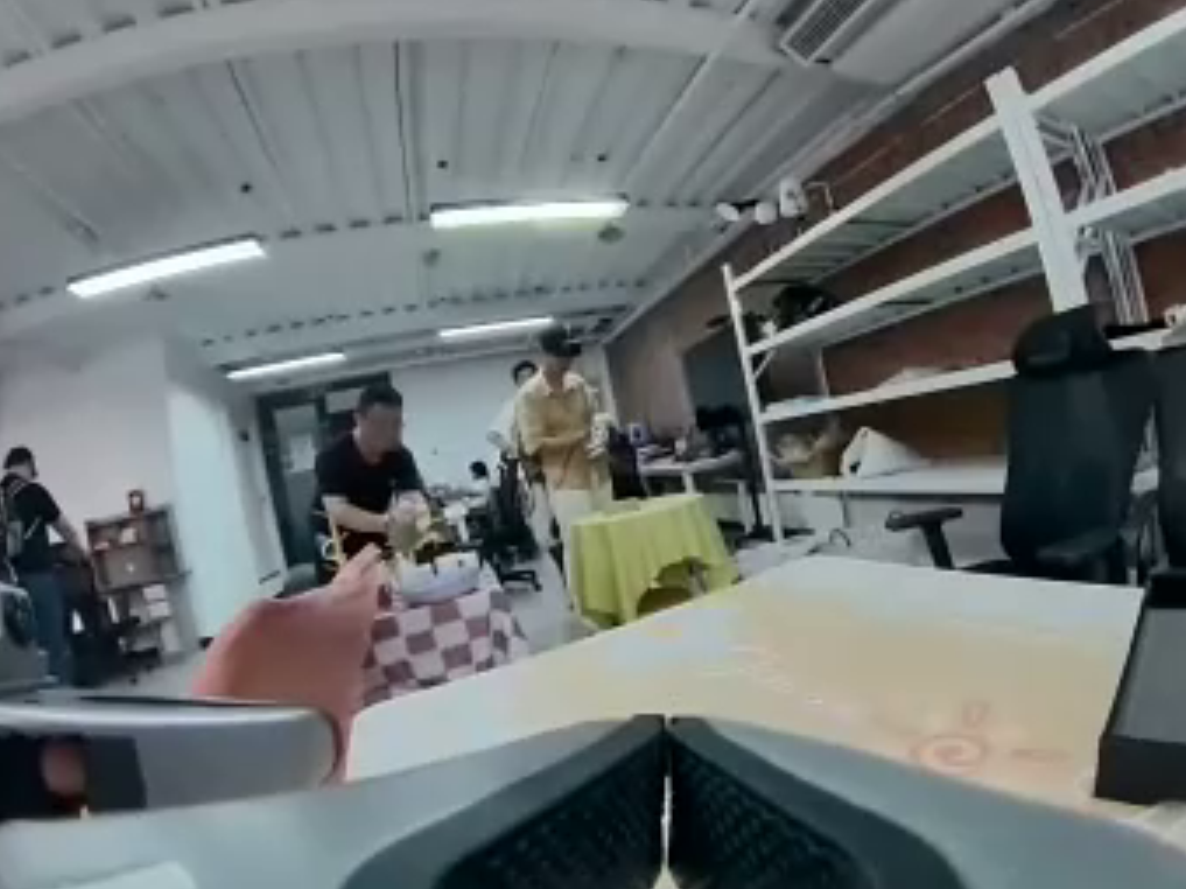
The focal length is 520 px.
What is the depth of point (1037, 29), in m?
1.636
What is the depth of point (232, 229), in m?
2.700
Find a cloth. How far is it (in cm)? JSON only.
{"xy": [624, 547], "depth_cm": 203.1}
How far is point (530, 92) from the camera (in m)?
2.383
